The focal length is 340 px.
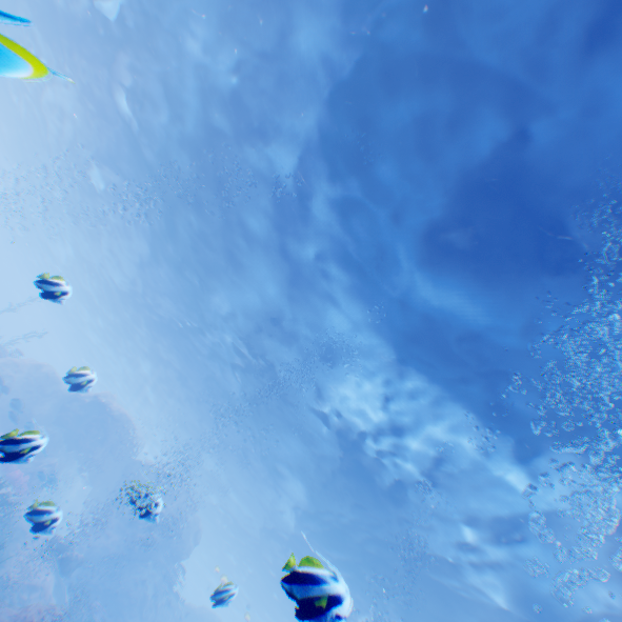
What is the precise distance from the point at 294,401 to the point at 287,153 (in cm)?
1115

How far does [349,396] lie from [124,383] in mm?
33632

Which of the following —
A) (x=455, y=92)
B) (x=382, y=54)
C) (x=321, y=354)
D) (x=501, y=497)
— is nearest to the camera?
(x=455, y=92)

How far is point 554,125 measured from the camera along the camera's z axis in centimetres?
694

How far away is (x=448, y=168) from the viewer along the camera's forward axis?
844 cm

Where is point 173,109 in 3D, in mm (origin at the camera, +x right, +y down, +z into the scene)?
(-5871, -8520, 14397)

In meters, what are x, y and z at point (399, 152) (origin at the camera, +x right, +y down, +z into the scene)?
(2.32, -4.18, 9.05)

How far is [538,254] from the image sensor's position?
7889mm

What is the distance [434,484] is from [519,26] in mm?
13437

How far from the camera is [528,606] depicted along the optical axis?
1187 centimetres

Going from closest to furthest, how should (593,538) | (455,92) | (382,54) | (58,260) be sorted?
(455,92) < (382,54) < (593,538) < (58,260)

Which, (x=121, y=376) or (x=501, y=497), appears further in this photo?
(x=121, y=376)

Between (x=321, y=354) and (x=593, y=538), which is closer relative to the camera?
(x=593, y=538)

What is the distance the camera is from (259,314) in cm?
1585

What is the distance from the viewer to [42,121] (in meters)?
24.4

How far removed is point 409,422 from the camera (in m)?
12.3

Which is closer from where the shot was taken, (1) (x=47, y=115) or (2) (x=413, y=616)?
(2) (x=413, y=616)

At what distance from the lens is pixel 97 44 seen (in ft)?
53.3

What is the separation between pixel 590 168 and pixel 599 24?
2.36 m

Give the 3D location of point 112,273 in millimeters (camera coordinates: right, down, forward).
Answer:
(-16035, -3021, 26857)

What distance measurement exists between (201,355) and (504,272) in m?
18.2

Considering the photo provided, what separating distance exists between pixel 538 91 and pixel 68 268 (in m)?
41.0

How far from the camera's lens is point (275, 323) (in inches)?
603
